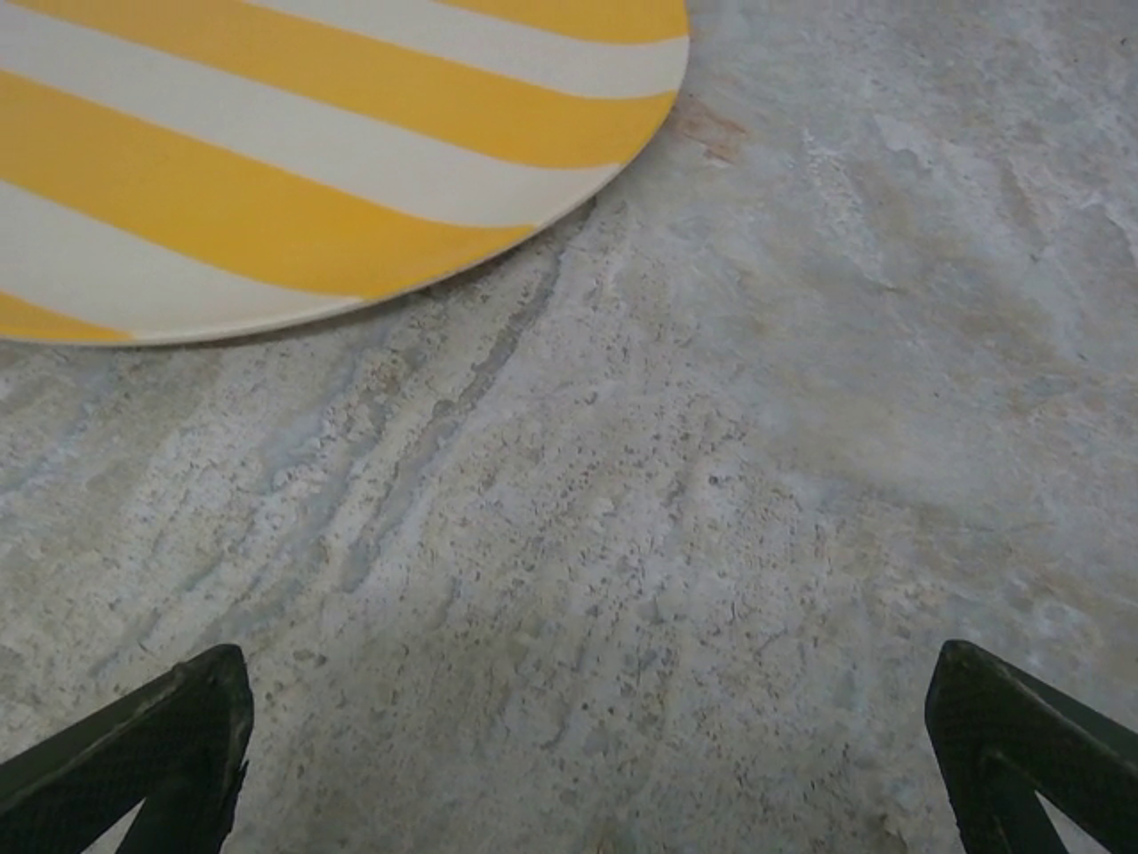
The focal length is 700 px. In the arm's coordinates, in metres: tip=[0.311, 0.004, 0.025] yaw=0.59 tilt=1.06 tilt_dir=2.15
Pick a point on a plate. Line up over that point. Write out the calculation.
Plate: at (226, 168)
Spot straight below the gripper: (588, 713)
Error right in the picture ≈ -0.092 m
Error up in the picture ≈ 0.130 m
Picture right, in the arm's axes = (cos(yaw), sin(yaw)) = (cos(0.59), sin(0.59)) = (0.831, 0.556)
Picture up, in the arm's axes = (-sin(yaw), cos(yaw)) = (-0.556, 0.831)
Move = error right · picture right + error up · picture up = -0.092 · (0.831, 0.556) + 0.130 · (-0.556, 0.831) = (-0.149, 0.057) m
Target = tip + move = (0.311, 0.004) + (-0.149, 0.057) = (0.162, 0.061) m
Length of the move = √((-0.149)² + 0.057²) = 0.160 m
Lined up to begin with (within 0.02 m)? 0.160 ≥ 0.02, so no
